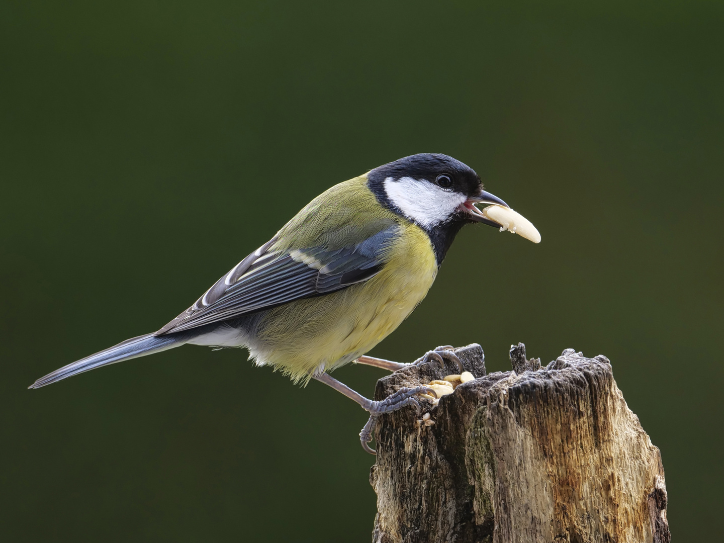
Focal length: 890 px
Q1. distance from camera to pixel [416, 414]? Reply in plain English.
A1. Judging by eye, pixel [416, 414] is 193 millimeters from the camera.

Q2. 360 millimeters — is the bird at [332, 279] closer than that to the camera? (yes/no)
A2. Yes

Q3. does the camera sit more than 83 millimeters from pixel [548, 389]
(yes/no)
A3. Yes

Q4. Compute the depth of pixel [437, 215] in camera coordinates. Reply in plain English.
A4. Judging by eye, pixel [437, 215] is 236 millimeters from the camera.

Q5. Depth to pixel [528, 415], please. Reply in plain English.
A5. The z-distance from the camera to pixel [528, 415] is 170 millimeters.

Q6. From pixel [528, 415], how far is the bird at [332, 279]? Reply in plain English.
A6. The straight-line distance between pixel [528, 415] and the bird at [332, 279] is 73 millimeters.

